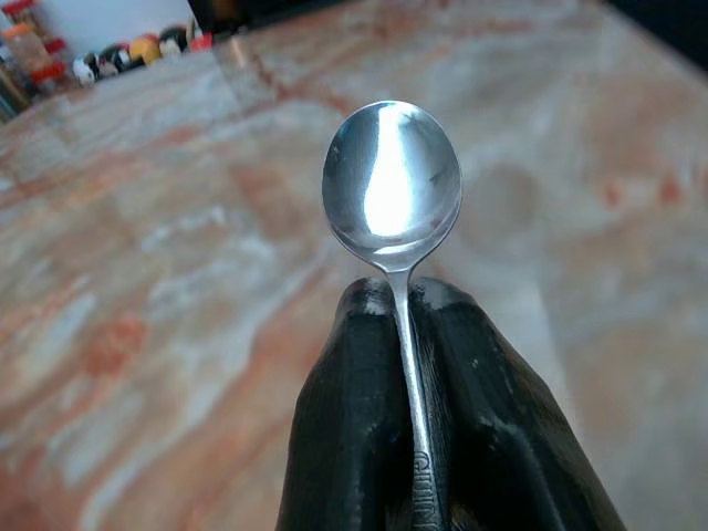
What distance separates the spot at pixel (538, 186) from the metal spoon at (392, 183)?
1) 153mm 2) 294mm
1
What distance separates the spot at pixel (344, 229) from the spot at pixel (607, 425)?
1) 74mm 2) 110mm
2
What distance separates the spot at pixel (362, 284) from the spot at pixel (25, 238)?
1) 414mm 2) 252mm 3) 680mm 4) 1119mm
1
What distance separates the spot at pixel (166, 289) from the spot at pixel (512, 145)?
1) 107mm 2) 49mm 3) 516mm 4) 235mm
4
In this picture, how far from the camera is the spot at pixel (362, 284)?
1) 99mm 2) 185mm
1
